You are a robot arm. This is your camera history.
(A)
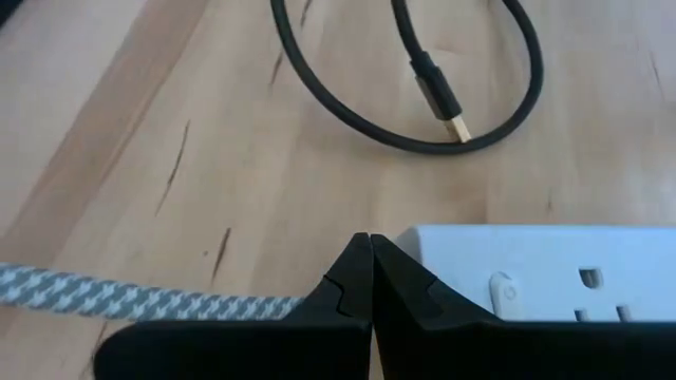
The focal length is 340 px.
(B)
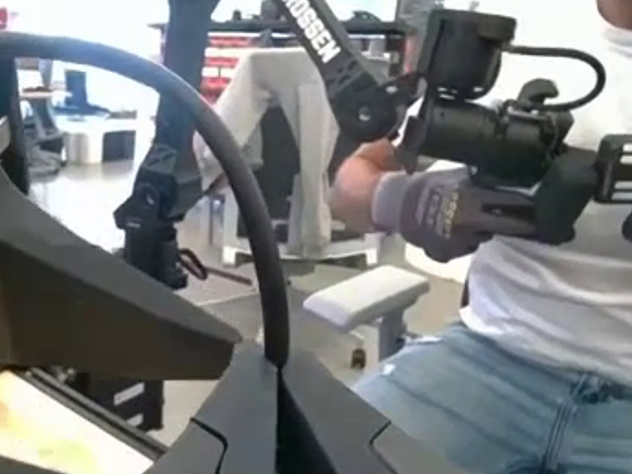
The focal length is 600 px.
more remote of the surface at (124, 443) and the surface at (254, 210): The surface at (124, 443).
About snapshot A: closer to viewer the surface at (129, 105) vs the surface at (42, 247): The surface at (42, 247).
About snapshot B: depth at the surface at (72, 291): 11.2 cm.
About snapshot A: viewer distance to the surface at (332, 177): 14.2 cm.
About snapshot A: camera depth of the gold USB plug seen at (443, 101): 14.0 cm.
